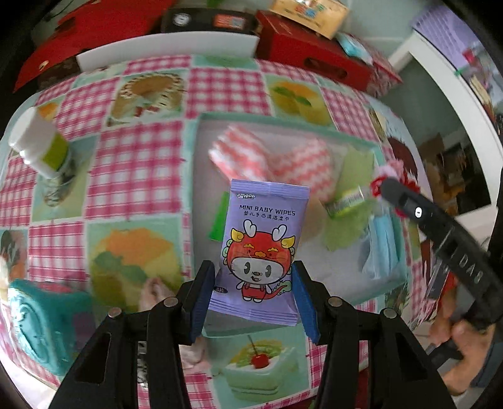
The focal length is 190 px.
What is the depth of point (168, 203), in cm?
18.9
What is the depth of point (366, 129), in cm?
31.1
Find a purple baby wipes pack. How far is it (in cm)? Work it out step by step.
Location: (264, 220)
Edges: (222, 246), (294, 255)
Span in pixels = √((294 - 222)² + (255 - 246)²) = 73 px
Physical span ≈ 4.4 cm
Distance from the camera = focal length · physical span / span in pixels = 190 · 4.4 / 73 = 11.5 cm
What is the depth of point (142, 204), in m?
0.182
